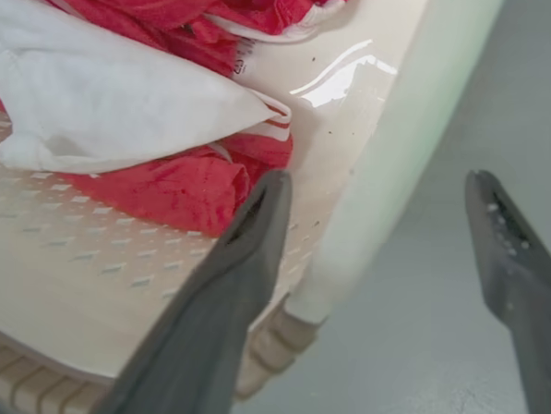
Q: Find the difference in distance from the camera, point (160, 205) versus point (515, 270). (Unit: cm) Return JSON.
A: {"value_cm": 15.4}
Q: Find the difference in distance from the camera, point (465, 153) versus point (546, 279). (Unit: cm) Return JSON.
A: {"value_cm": 15.8}
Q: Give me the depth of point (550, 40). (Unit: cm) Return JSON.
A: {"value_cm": 20.9}
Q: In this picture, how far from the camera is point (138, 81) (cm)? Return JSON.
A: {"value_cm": 22.2}
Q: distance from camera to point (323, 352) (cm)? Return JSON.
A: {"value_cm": 27.4}
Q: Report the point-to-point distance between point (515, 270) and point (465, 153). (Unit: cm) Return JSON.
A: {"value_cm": 16.8}
